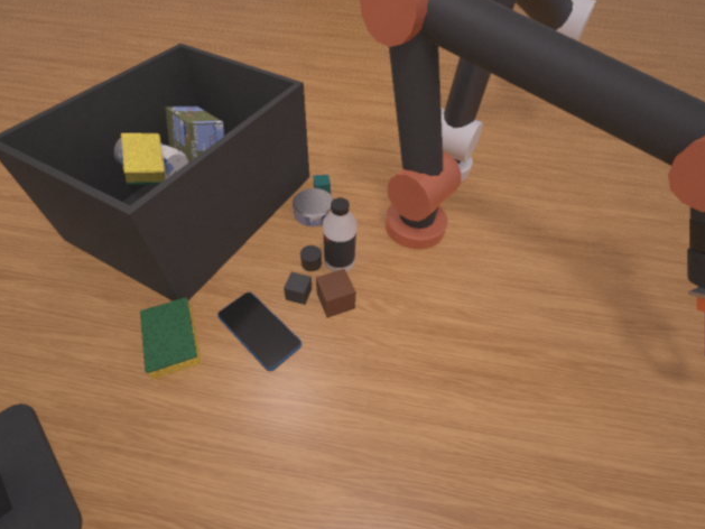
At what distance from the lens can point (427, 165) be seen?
0.65 meters

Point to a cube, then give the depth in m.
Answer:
(297,288), 0.658 m

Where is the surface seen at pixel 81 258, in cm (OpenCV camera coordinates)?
(-50.2, -1.1, 72.8)

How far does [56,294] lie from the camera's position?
2.226ft

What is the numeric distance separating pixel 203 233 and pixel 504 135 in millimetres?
802

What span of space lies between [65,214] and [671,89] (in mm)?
854

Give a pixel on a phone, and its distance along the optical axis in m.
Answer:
(259, 331), 0.638 m

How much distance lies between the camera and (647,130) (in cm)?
45.0

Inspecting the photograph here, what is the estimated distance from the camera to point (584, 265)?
75.8 cm

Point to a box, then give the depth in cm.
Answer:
(192, 130), 70.6 cm

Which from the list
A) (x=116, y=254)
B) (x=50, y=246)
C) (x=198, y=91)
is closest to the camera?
(x=116, y=254)

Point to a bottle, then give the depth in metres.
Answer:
(340, 237), 0.649 metres

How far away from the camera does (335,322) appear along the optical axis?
66.2cm

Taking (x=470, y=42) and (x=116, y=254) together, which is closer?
(x=470, y=42)

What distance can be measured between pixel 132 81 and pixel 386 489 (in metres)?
0.81

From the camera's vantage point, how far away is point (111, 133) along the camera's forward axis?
739mm

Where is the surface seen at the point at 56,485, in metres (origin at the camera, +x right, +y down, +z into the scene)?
(-0.370, 0.277, 0.493)

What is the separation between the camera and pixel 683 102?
1.423ft

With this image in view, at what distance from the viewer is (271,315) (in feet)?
2.15

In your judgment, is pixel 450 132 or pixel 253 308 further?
pixel 450 132

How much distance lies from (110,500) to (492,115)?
114.8 cm
